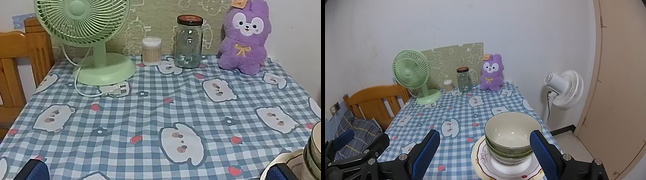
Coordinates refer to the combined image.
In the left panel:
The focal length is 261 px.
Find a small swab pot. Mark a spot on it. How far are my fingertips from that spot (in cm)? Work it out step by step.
Where the fingertips would meet: pixel (155, 154), depth ≈ 13.1 cm
Small swab pot: pixel (152, 50), depth ≈ 73.1 cm
Ahead = object depth - fingertip depth = 73.1 - 13.1 = 60.0 cm
Right of the fingertips ≈ -1.0 cm
Down from the fingertips ≈ -13.7 cm
Total distance = √(ahead² + right² + down²) = √(60.0² + (-1.0)² + (-13.7)²) = 61.6 cm
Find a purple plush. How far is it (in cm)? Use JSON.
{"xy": [246, 35], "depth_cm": 68.5}
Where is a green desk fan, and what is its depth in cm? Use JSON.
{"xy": [85, 20], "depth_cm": 52.9}
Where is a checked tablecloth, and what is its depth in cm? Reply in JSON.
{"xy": [153, 172], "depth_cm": 40.4}
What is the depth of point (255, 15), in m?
0.69
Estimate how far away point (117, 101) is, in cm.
58.6
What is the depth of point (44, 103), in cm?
57.1
